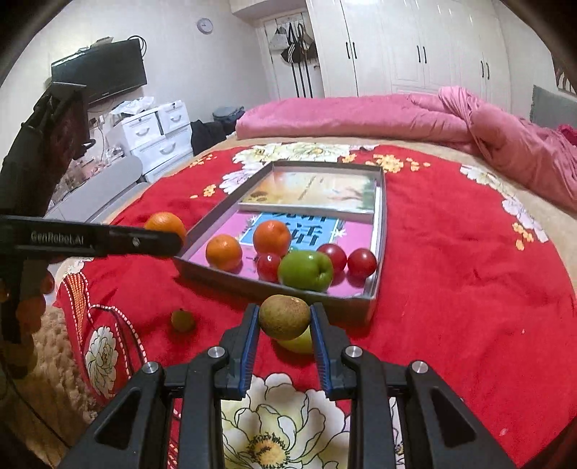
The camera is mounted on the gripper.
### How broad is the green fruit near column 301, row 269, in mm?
31 mm or so.

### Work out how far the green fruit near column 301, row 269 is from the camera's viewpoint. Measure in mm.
The camera is 174 mm from the green fruit near column 301, row 269.

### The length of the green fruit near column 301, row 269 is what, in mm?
Roughly 45 mm.

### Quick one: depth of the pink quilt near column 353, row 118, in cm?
62.8 cm from the camera.

